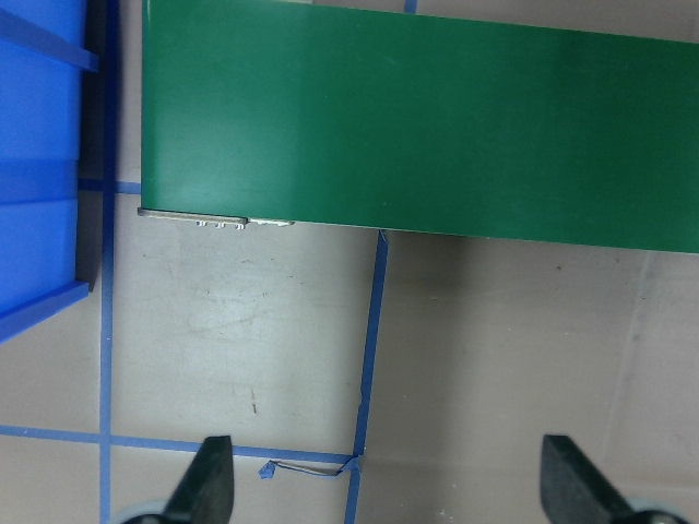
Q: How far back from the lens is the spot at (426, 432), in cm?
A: ~48.5 cm
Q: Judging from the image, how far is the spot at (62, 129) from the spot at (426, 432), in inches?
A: ~16.1 in
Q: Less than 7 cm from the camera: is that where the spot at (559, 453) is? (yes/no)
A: no
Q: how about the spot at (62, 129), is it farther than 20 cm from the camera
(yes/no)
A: yes
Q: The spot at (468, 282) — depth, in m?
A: ~0.458 m
